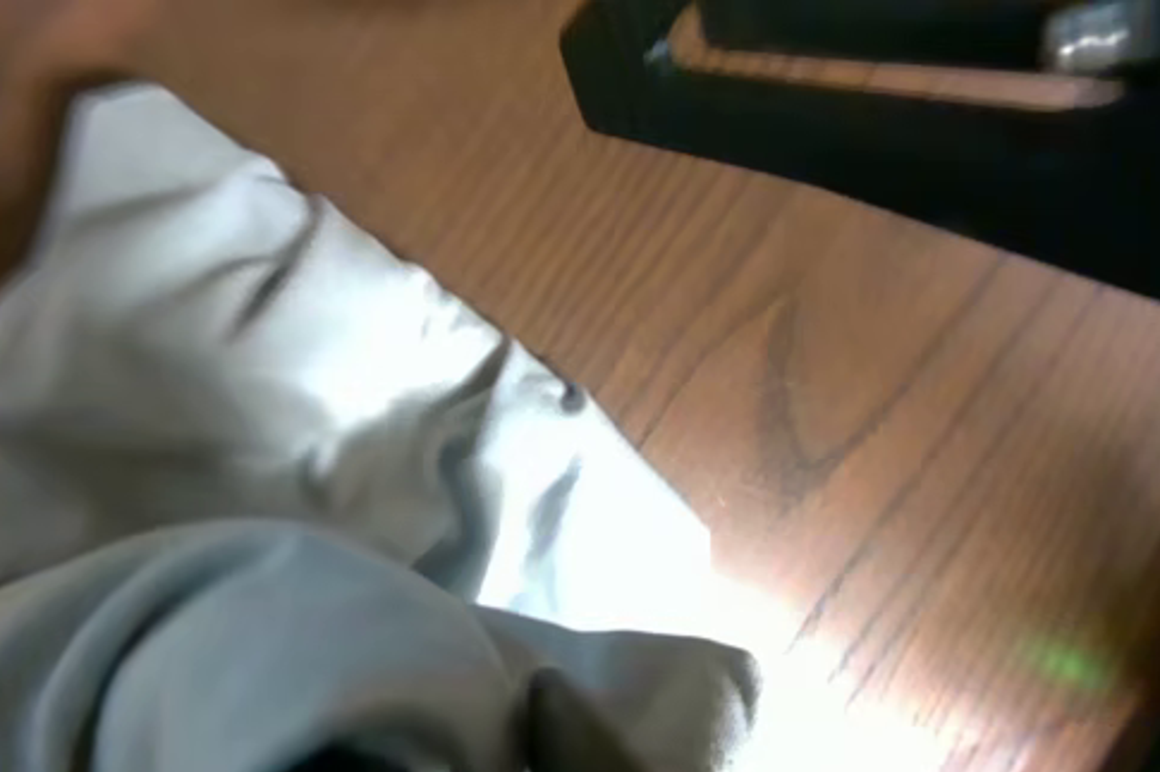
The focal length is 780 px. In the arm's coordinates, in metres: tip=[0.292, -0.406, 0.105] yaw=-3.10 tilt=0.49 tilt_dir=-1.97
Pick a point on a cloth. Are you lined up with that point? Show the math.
Cloth: pixel (343, 488)
Going straight down, the gripper lands at: (369, 551)
Error right in the image ≈ -0.006 m
Error up in the image ≈ 0.016 m
Image right, in the arm's axes = (cos(yaw), sin(yaw)) = (cos(-3.10), sin(-3.10)) = (-0.999, -0.042)
Image up, in the arm's axes = (-sin(yaw), cos(yaw)) = (0.042, -0.999)
Move = error right × image right + error up × image up = -0.006 × (-0.999, -0.042) + 0.016 × (0.042, -0.999) = (0.007, -0.016) m
New position = tip + move = (0.292, -0.406) + (0.007, -0.016) = (0.299, -0.422) m
Distance to move = √(0.007² + (-0.016)²) = 0.017 m
Lined up (within 0.02 m)? 0.017 < 0.02, so yes
